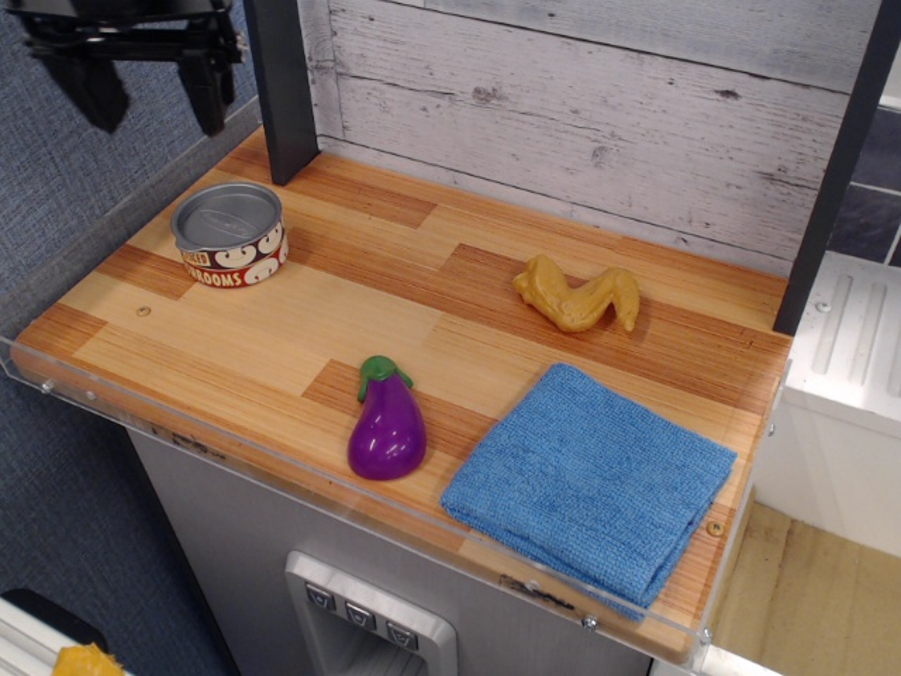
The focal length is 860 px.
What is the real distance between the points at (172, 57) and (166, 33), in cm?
1.1
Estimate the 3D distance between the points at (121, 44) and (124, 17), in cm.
2.3
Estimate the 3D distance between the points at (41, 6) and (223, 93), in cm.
8.4
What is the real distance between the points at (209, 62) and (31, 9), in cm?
7.8
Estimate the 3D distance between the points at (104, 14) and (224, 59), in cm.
5.1
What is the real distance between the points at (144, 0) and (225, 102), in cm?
6.3
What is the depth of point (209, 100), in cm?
38.9
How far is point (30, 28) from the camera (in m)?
0.383
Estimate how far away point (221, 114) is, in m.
0.400
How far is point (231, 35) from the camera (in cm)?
37.4
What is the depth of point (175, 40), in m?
0.379
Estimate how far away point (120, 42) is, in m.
0.381
